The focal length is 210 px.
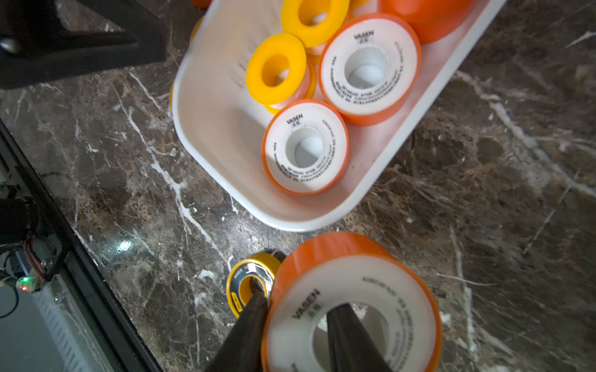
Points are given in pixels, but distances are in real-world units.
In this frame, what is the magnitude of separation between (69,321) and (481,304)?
1.559ft

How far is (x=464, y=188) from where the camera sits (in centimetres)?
15.2

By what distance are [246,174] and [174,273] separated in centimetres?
15.7

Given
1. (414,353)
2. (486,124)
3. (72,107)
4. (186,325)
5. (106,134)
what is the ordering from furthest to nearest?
(72,107) > (106,134) > (186,325) > (486,124) > (414,353)

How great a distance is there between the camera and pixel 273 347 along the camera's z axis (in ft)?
0.257

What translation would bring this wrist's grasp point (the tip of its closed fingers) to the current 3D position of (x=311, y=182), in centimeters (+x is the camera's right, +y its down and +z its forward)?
(1.1, -5.2, 6.6)

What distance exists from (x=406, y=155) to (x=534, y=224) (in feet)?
0.294

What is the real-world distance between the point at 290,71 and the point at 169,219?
203 mm

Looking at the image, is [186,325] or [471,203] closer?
[471,203]

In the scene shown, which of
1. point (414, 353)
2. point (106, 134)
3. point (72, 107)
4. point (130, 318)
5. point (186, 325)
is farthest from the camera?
point (72, 107)

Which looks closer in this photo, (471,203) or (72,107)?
(471,203)

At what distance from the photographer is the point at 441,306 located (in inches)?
6.02

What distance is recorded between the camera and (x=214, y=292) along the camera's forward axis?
218 mm

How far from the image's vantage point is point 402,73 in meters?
0.146

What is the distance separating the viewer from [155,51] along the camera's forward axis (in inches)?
5.18

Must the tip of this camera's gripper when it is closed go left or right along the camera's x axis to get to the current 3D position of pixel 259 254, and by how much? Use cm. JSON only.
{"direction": "left", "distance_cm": 3.6}

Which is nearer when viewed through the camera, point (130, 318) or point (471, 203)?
point (471, 203)

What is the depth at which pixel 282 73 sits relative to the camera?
190mm

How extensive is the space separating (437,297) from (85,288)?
0.421 metres

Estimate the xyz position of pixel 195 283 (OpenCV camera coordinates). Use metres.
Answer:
(-0.110, 0.101, 0.227)

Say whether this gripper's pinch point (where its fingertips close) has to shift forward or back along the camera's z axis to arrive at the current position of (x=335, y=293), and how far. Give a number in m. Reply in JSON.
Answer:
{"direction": "back", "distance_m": 0.017}

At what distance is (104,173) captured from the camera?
28.8cm

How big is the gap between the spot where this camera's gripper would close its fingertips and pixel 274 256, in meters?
0.106

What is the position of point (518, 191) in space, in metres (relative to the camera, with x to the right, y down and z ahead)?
(0.152, 0.004, 0.142)

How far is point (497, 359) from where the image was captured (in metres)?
0.141

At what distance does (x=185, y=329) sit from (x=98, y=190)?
0.219m

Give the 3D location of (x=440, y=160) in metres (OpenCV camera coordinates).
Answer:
(0.109, -0.017, 0.158)
